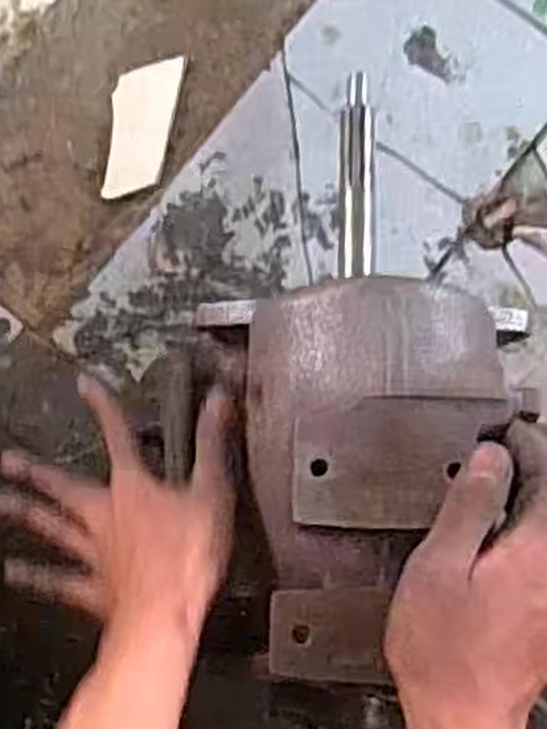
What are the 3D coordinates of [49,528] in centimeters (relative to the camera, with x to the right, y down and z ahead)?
(-12.9, 9.5, 54.0)

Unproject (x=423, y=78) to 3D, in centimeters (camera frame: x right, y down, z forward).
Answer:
(10.7, -20.6, 72.6)

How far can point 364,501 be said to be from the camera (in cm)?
44.8

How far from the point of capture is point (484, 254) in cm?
70.8

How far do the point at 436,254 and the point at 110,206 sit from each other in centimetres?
24.0

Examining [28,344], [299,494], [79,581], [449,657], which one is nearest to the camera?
[449,657]

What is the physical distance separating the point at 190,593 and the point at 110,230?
0.341 m

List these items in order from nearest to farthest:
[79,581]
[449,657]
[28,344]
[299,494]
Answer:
[449,657], [299,494], [79,581], [28,344]

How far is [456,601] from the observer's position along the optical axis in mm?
395

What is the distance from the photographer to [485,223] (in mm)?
714

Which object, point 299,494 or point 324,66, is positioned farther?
point 324,66

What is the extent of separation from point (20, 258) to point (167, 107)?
0.511ft

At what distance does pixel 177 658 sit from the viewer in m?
0.420

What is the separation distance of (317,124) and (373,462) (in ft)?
1.127

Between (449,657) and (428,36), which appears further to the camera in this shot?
(428,36)

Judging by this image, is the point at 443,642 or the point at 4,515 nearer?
the point at 443,642

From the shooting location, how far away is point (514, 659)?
1.301ft

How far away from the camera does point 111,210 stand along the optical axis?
27.87 inches

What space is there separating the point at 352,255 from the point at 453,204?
126 mm

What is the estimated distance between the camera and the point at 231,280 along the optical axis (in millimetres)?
698

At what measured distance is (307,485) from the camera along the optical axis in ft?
1.480

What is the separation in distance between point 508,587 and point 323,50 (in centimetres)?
46.4

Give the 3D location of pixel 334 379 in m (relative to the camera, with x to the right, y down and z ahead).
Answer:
(0.029, 0.008, 0.465)
